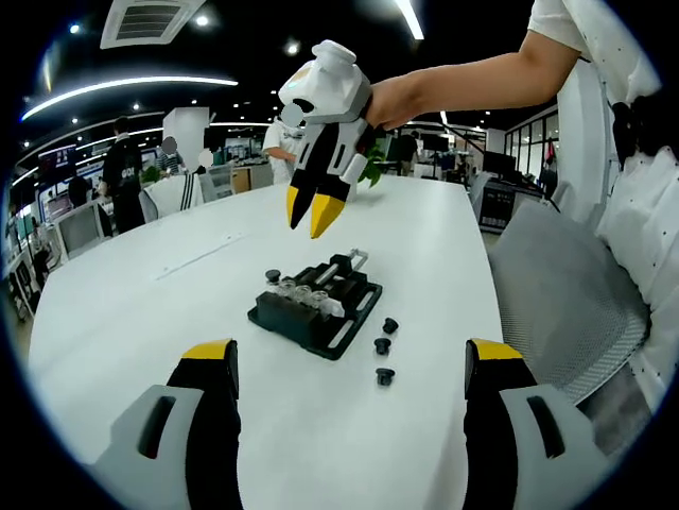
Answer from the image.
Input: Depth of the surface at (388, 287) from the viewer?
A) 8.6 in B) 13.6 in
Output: B) 13.6 in
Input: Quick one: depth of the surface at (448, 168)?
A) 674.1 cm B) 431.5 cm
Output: B) 431.5 cm
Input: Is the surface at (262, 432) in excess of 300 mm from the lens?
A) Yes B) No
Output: B) No
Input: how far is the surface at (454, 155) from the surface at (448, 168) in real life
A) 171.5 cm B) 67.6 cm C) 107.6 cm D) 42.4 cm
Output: D) 42.4 cm
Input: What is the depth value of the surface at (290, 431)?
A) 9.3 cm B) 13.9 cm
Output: B) 13.9 cm
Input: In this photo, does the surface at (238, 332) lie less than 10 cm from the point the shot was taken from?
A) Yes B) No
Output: B) No
